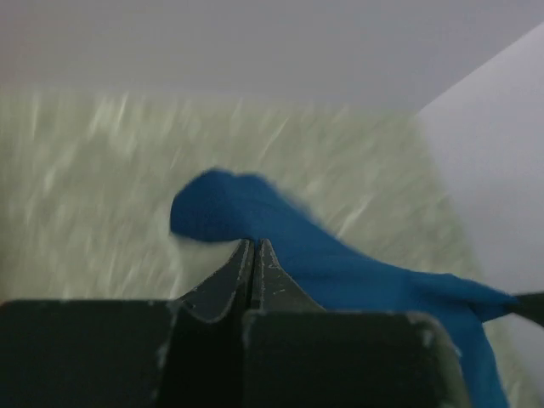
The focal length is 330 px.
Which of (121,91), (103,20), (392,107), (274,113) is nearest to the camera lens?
(103,20)

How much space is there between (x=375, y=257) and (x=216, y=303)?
0.556 metres

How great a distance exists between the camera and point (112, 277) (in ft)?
1.258

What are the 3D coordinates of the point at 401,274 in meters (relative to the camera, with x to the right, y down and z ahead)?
(0.137, 0.072, 0.348)

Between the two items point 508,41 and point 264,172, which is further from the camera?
point 508,41

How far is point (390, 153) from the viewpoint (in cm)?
72.8

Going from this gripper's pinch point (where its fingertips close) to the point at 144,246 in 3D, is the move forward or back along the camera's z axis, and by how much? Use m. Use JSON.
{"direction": "forward", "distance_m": 0.263}

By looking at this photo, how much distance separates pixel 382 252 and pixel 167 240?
0.383m

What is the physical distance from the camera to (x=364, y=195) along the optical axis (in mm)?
637

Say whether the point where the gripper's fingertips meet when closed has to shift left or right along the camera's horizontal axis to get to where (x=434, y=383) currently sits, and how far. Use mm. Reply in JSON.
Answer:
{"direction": "right", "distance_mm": 20}

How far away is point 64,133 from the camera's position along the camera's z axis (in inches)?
16.37

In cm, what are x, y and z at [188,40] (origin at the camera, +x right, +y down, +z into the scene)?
(-10.3, -20.8, 41.4)

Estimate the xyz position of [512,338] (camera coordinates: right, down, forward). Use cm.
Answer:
(51.2, 28.0, 69.6)

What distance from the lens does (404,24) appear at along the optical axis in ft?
1.655

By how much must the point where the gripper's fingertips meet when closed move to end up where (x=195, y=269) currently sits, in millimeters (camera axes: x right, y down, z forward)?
(-93, 64, 284)

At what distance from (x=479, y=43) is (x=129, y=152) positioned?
2.139 ft

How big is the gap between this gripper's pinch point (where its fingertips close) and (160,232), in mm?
311

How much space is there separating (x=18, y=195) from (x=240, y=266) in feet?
1.247

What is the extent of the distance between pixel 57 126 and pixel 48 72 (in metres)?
0.063

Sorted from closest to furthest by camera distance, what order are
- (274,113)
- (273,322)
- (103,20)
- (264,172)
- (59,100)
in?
(273,322), (103,20), (59,100), (264,172), (274,113)

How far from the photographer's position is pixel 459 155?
75.6 centimetres

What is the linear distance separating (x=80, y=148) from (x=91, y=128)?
0.108 feet

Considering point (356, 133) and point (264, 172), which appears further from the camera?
point (356, 133)

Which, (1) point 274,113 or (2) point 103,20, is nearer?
(2) point 103,20

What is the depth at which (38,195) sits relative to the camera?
1.241ft

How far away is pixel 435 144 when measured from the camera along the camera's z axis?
79.9cm

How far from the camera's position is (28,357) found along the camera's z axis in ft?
0.100
